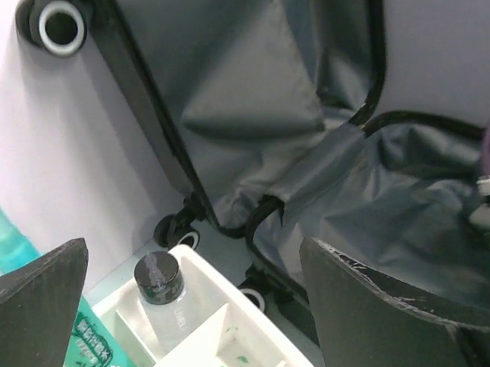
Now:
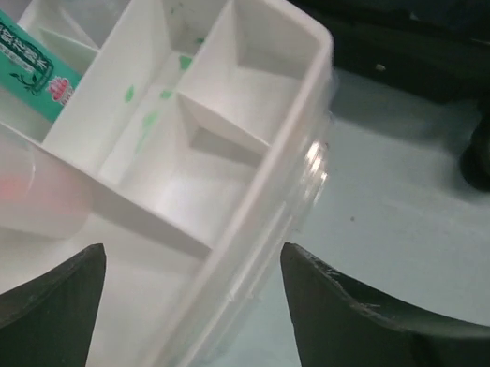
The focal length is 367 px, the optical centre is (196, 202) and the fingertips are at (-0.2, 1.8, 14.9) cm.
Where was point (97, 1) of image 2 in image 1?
[172, 313]
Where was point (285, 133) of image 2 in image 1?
out of view
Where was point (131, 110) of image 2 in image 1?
out of view
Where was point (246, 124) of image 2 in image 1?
out of view
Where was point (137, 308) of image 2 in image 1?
out of view
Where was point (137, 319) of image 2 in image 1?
out of view
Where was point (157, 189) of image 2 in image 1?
out of view
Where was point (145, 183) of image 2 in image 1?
out of view
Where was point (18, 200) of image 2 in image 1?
out of view
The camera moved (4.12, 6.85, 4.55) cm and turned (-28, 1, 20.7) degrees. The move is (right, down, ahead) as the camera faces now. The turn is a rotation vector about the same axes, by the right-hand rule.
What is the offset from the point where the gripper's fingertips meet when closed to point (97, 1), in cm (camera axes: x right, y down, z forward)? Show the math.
In image 1: (172, 313)
Lens distortion: small
Corrected for the turn = (172, 313) rotated by (28, -1, -20.7) degrees = (174, 136)
Disparity in y = 136 - 1 = 135 px
Pixels from centre = 136 - 202 = -66 px
Depth = (focal length * move down - pixels from centre * move ahead) / disparity = (367 * 6.85 - (-66) * 4.55) / 135 = (2513.95 - (-300.3)) / 135 = 2814.25 / 135 = 20.8 cm
Right of the camera = (x - centre x) * depth / focal length = (97 - 196) * 20.8 / 367 = -5.6 cm
Down from the camera = (y - centre y) * depth / focal length = (1 - 202) * 20.8 / 367 = -11.4 cm
Offset = (right, down, depth) - fingertips = (-5.6, -11.4, 20.8) - (-0.2, 1.8, 14.9) = (-5.4, -13.2, 5.9) cm
If I closed now, would that point be between the fingertips? no
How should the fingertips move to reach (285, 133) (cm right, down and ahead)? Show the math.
In image 1: out of view, so can't triangulate
Estimated depth ~ 19.1 cm
Right of the camera = (x - centre x) * depth / focal length = (285 - 196) * 19.1 / 367 = 4.6 cm
Down from the camera = (y - centre y) * depth / focal length = (133 - 202) * 19.1 / 367 = -3.6 cm
Offset = (right, down, depth) - fingertips = (4.6, -3.6, 19.1) - (-0.2, 1.8, 14.9) = (4.8, -5.4, 4.2) cm
If I closed now, would that point be between the fingertips? no
